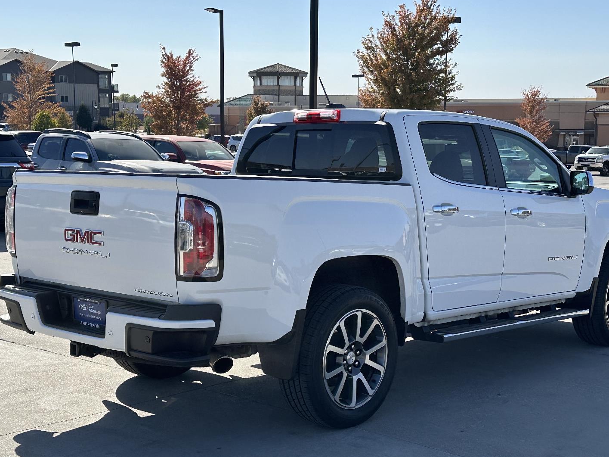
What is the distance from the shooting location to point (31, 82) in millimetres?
71627

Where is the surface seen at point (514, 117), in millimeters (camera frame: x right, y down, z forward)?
(19627, -10399, 76140)

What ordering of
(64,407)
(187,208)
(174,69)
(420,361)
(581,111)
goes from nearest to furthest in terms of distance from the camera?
(187,208) < (64,407) < (420,361) < (174,69) < (581,111)

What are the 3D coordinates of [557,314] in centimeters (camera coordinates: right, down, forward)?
(208, 70, 666)

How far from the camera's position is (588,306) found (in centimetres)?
719

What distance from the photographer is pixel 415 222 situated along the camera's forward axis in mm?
5448

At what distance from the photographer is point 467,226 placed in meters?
5.80

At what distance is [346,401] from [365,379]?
0.21m

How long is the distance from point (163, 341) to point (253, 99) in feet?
245

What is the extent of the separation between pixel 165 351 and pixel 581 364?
3908mm

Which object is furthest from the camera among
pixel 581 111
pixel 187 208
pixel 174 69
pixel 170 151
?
pixel 581 111

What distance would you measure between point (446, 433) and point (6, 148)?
12579 mm

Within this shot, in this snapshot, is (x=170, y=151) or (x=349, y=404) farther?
(x=170, y=151)

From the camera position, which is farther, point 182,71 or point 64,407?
point 182,71

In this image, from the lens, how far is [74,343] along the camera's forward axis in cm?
514

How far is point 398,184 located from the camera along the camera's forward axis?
5.38m

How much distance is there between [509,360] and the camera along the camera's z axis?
6.90 metres

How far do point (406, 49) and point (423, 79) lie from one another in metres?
1.57

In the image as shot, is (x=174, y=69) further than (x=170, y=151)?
Yes

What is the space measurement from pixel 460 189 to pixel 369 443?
2005 millimetres

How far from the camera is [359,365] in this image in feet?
16.9

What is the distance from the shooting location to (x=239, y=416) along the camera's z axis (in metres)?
5.32

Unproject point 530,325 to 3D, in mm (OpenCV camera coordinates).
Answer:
(1759, 753, 6299)
